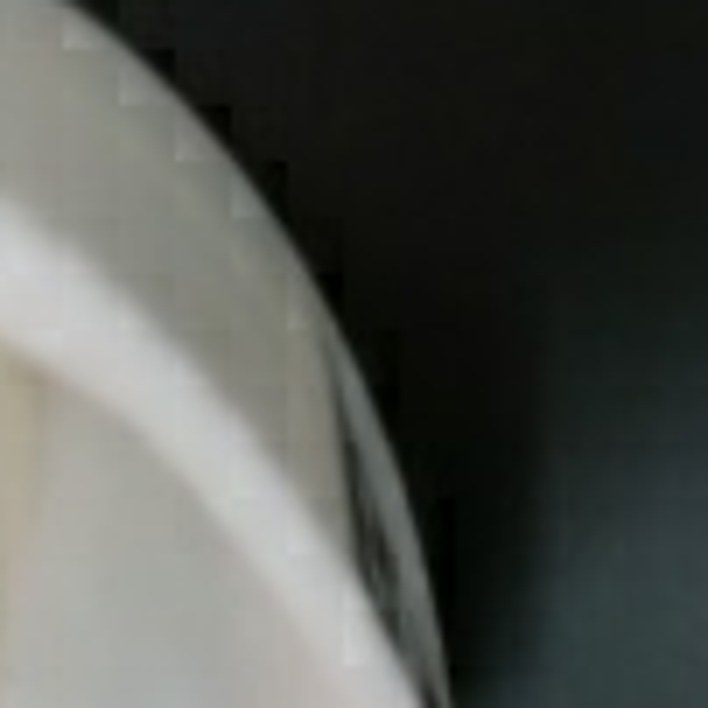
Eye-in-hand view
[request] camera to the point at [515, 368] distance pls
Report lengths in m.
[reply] approximately 0.092 metres
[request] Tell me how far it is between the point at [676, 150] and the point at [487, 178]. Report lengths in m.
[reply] approximately 0.016 metres
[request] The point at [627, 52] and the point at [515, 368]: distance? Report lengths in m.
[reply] approximately 0.017 metres
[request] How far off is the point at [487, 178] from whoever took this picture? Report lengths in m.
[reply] approximately 0.089 metres
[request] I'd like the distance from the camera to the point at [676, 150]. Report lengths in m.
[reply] approximately 0.090 metres
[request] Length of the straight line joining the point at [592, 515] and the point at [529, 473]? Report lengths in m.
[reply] approximately 0.006 metres
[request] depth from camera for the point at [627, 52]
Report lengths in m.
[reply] approximately 0.088 metres
